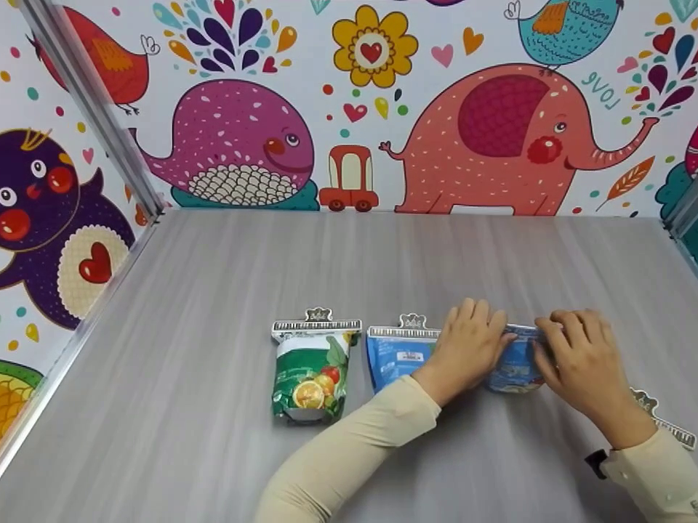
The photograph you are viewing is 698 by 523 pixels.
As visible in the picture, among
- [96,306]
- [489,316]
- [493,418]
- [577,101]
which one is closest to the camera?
[489,316]

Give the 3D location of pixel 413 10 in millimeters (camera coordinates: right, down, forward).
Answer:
(103, -393, 583)

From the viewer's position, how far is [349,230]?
2.696ft

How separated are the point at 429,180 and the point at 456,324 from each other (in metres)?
0.41

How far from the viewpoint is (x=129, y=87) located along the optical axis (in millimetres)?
729

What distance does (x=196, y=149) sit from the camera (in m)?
0.82

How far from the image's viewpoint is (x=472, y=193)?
0.82 meters

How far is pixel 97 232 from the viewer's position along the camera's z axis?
0.79m

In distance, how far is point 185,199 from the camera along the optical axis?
3.029ft

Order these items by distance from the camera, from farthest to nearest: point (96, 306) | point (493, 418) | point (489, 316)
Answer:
point (96, 306), point (493, 418), point (489, 316)

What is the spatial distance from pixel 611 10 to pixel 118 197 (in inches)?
38.53

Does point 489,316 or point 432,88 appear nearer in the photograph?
point 489,316

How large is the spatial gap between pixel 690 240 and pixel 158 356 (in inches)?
42.90

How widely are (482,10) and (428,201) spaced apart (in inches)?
14.90

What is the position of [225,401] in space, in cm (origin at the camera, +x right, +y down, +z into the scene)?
(-18.6, 21.1, 59.1)

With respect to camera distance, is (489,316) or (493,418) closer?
(489,316)

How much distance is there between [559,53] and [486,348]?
0.50m

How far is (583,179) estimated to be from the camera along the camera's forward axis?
766 millimetres

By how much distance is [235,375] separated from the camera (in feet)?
2.03

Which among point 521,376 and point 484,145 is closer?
point 521,376

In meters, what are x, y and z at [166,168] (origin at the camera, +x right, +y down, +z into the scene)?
(-0.405, -0.208, 0.869)

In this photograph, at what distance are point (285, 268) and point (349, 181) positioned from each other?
241mm

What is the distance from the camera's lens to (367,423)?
0.42 metres
